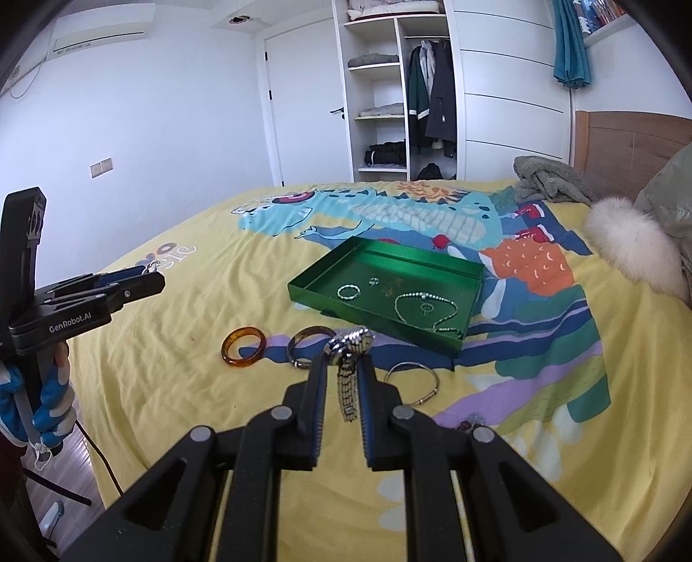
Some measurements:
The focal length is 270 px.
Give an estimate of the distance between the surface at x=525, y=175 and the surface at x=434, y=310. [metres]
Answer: Straight line: 0.695 metres.
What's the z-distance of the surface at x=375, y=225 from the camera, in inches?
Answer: I'd say 28.2 inches.
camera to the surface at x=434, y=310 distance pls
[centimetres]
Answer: 41.4 centimetres, roughly.
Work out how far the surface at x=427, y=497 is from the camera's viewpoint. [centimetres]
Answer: 4.2 centimetres or so.
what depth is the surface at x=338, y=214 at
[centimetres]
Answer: Approximately 82.1 centimetres.
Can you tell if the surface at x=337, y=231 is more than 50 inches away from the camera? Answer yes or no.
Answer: no
